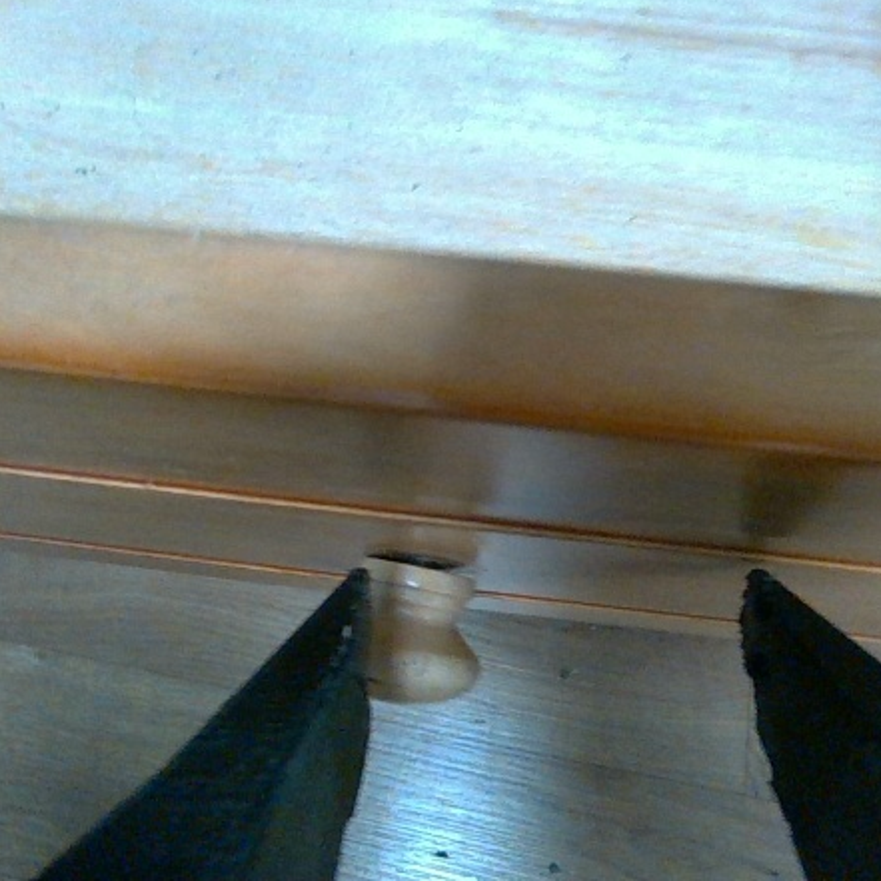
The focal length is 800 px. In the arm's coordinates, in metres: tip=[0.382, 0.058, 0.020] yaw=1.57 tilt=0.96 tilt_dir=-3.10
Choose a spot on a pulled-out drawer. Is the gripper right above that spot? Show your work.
Pulled-out drawer: at (418, 632)
Where the gripper would land: (522, 731)
Error right in the image ≈ -0.015 m
Error up in the image ≈ -0.006 m (as if seen from straight overhead; perspective puts the point's pixel above the landing spot)
Image right, in the arm's axes = (cos(yaw), sin(yaw)) = (cos(1.57), sin(1.57)) = (0.001, 1.000)
Image up, in the arm's axes = (-sin(yaw), cos(yaw)) = (-1.000, 0.001)
Move = error right × image right + error up × image up = -0.015 × (0.001, 1.000) + (-0.006) × (-1.000, 0.001) = (0.006, -0.015) m
Target = tip + move = (0.382, 0.058) + (0.006, -0.015) = (0.388, 0.043) m
Distance to move = √(0.006² + (-0.015)²) = 0.016 m
Lined up (within 0.02 m)? 0.016 < 0.02, so yes
